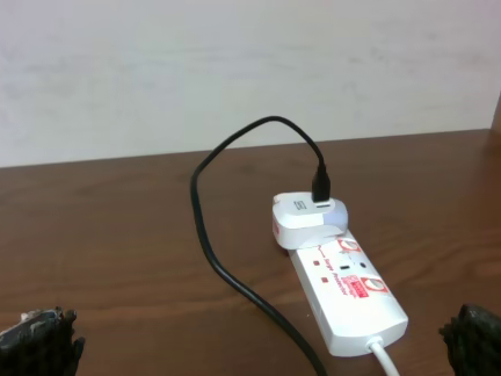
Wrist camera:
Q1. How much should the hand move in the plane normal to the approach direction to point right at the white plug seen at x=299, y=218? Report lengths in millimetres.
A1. In gripper coordinates, pointing the fingers straight at the white plug seen at x=299, y=218 calls for a shift of 39 millimetres to the right and 80 millimetres down.

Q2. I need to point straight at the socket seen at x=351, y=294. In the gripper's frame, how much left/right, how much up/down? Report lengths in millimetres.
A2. The in-plane displacement from the gripper axis to the socket seen at x=351, y=294 amounts to 75 millimetres to the right and 113 millimetres down.

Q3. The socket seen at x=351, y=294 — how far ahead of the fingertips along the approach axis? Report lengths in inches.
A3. Approximately 6.6 inches.

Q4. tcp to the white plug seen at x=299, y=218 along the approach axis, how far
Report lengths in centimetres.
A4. 23.5 centimetres along the approach axis.

